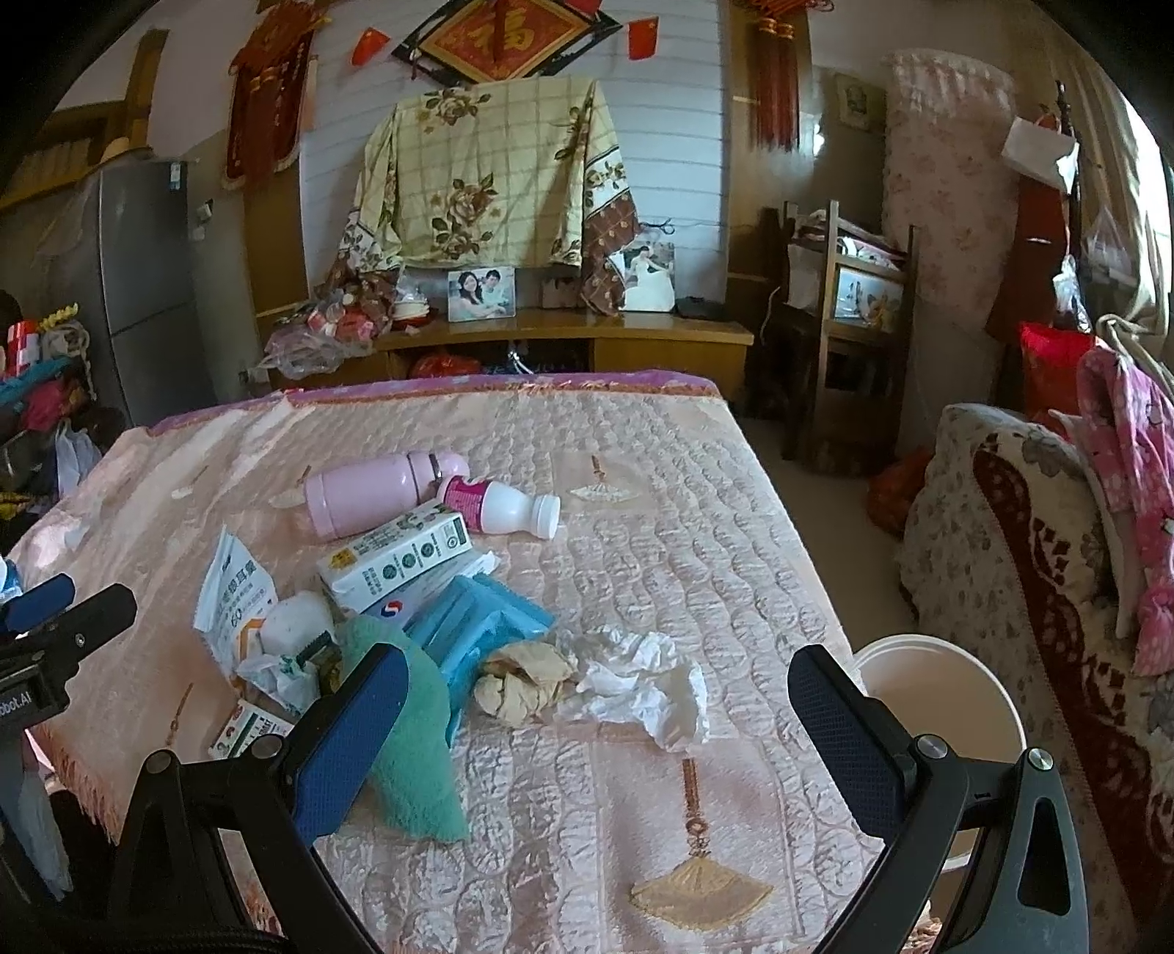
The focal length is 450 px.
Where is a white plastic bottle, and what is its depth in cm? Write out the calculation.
Pixel: (491, 505)
Opposite edges: (439, 500), (558, 516)
Span in the image = √((558 − 439)² + (516 − 500)²) = 120 px
Real span ≈ 10.9 cm
Distance from the camera = focal length × real span / span in the image = 450 × 10.9 / 120 = 40.9 cm
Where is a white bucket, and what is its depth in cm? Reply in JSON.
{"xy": [931, 684], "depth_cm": 39.6}
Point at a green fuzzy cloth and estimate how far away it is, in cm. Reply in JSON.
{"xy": [413, 763], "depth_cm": 18.7}
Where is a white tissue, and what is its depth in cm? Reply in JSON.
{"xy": [633, 677], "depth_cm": 26.8}
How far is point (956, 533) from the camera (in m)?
0.69
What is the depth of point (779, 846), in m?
0.19
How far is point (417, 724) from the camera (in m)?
0.20
